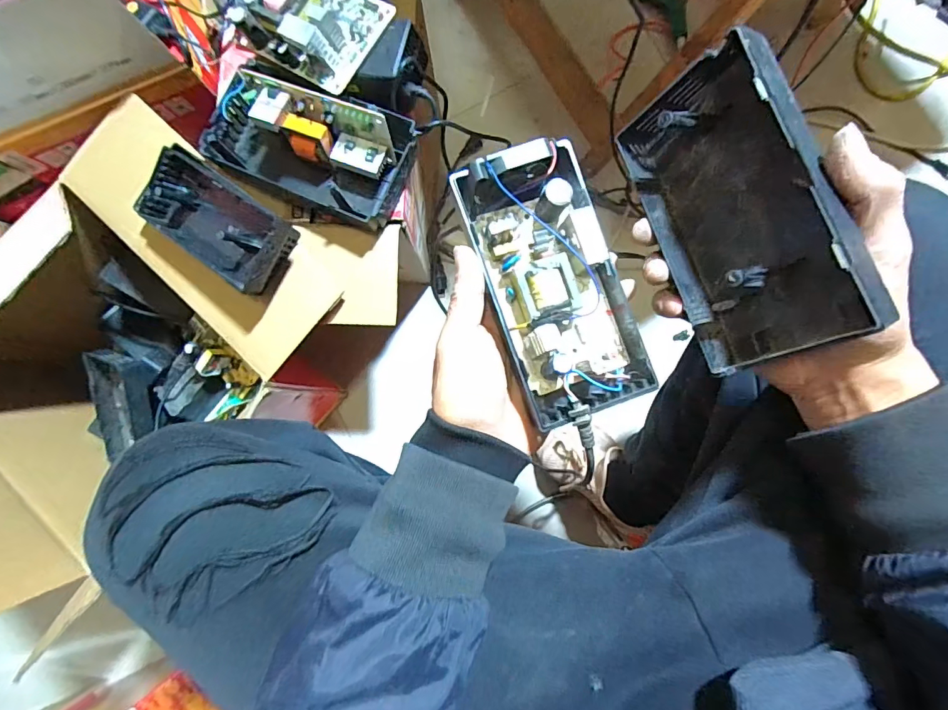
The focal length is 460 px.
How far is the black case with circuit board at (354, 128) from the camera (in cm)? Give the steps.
Edges: (212, 112), (406, 182)
Physical size: about 22.8 cm
Size in pixels = sqrt((406 - 212)^2 + (182 - 112)^2) = 206 px
Depth = focal length * physical size / size in pixels = 460 * 22.8 / 206 = 50.9 cm
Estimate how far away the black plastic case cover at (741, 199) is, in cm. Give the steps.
Edges: (734, 26), (873, 334)
Physical size: about 18.7 cm
Size in pixels = sqrt((873 - 734)^2 + (334 - 26)^2) = 338 px
Depth = focal length * physical size / size in pixels = 460 * 18.7 / 338 = 25.4 cm
